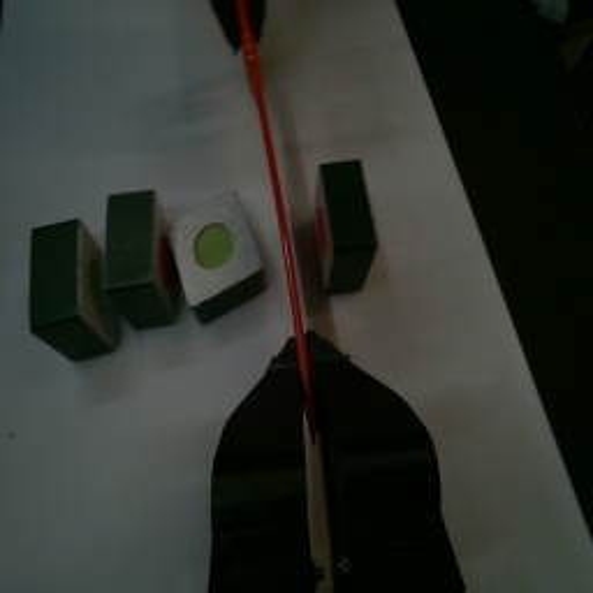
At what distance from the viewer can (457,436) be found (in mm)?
151

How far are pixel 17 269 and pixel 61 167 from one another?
0.04 m

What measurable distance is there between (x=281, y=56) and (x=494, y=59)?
0.13 meters

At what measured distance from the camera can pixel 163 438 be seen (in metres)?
0.15

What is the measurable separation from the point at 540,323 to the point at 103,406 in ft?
0.65

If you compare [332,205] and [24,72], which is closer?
[332,205]

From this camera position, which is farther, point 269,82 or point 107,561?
point 269,82

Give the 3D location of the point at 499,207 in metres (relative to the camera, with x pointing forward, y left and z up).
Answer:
(0.183, -0.104, 0.037)

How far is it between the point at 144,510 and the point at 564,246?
214 millimetres

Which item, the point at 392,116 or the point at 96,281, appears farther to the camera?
the point at 392,116

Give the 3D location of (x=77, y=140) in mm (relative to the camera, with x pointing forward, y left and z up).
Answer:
(186, 115, 64)

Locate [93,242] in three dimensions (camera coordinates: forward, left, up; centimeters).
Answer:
(14.9, 8.6, 1.9)

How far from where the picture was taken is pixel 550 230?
0.590 ft

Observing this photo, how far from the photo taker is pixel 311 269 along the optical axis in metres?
0.17

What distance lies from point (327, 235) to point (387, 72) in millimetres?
107

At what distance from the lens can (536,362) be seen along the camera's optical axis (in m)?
0.16

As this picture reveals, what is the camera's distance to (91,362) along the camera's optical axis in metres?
0.15

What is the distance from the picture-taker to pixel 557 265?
0.17m

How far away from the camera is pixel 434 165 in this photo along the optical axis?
0.19 meters

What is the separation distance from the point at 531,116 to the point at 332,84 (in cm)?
11.3

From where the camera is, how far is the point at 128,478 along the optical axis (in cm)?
14.3
